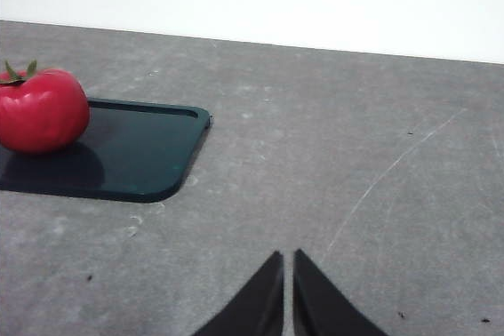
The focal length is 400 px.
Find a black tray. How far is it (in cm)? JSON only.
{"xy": [129, 156], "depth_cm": 36.6}
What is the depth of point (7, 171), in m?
0.332
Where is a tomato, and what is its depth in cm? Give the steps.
Pixel: (39, 109)
Endpoints: (42, 69), (42, 152)
Size in pixels = 152 − 69 = 83 px
Actual size ≈ 7.0 cm
Distance from the camera = focal length × actual size / size in pixels = 400 × 7.0 / 83 = 33.7 cm
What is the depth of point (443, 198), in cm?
35.6
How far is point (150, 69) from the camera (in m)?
0.554
